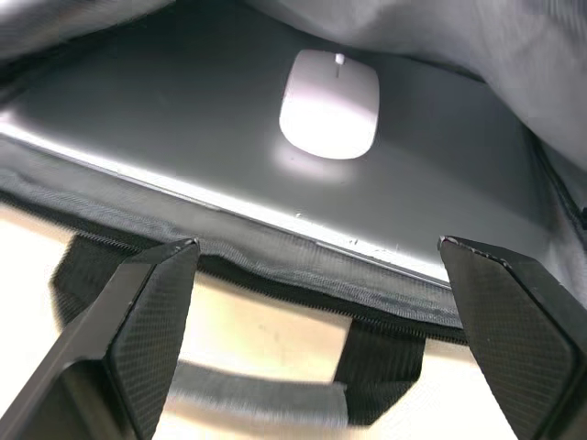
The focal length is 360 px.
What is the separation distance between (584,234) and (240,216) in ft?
0.520

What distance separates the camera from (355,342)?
15.4cm

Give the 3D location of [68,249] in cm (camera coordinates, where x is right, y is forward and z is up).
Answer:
(-10.2, 16.3, -1.4)

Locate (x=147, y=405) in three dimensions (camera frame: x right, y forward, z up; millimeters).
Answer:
(-27, 66, -35)

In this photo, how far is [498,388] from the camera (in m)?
0.077

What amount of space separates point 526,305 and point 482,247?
23 millimetres

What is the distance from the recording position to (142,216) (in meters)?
0.165

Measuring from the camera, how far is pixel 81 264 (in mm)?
160

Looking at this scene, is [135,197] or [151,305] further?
[135,197]

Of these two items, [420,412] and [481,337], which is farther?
[420,412]

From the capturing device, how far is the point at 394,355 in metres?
0.152

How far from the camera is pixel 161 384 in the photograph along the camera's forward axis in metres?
0.073

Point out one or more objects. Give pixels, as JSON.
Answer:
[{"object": "laptop", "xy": [184, 127]}, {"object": "mouse", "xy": [328, 103]}]

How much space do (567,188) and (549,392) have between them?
0.504 ft

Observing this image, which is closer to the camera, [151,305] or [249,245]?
[151,305]

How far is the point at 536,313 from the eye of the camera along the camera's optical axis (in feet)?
0.214

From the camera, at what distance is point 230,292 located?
0.161 meters

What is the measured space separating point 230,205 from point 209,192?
1.3 centimetres
